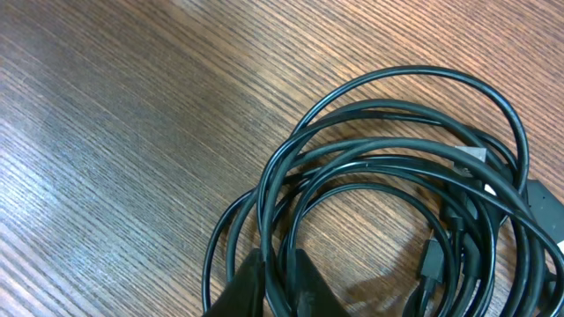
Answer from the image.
The spot at 263,194 lies at roughly 11.1 centimeters from the camera.
The distance from the camera to the spot at 290,20 is 13.5 centimeters.
When the spot at 456,249 and the spot at 25,136 are compared by camera distance, the farther is the spot at 25,136.
The segment joining the spot at 85,195 and the spot at 263,194 has a length of 9.2 centimeters.
The range from the camera to the spot at 85,195 is 13.7 centimeters.
Going straight from the spot at 456,249 to the spot at 434,44 covers 9.2 centimeters.
The camera sees the spot at 434,44 at a depth of 13.1 centimeters.
The straight-line distance between the spot at 25,136 and the spot at 290,20 is 14.2 centimeters.
